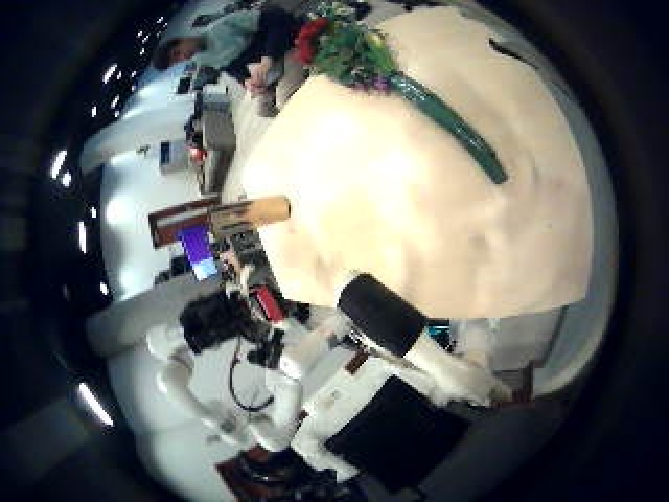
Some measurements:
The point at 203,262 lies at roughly 66.5 in from the camera.
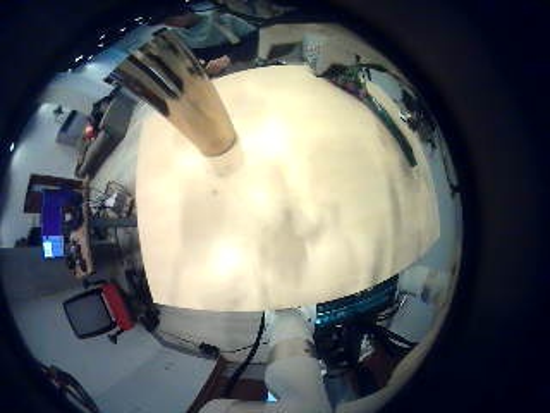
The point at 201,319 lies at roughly 45.9 in from the camera.
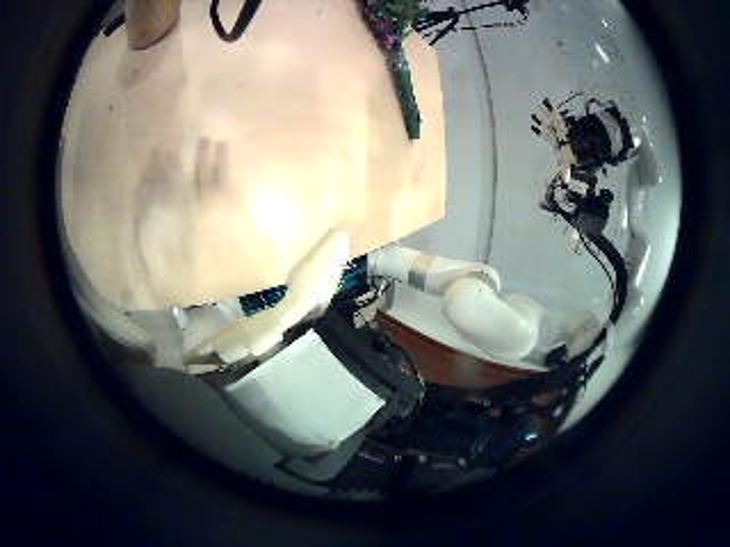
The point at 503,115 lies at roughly 32.3 in from the camera.
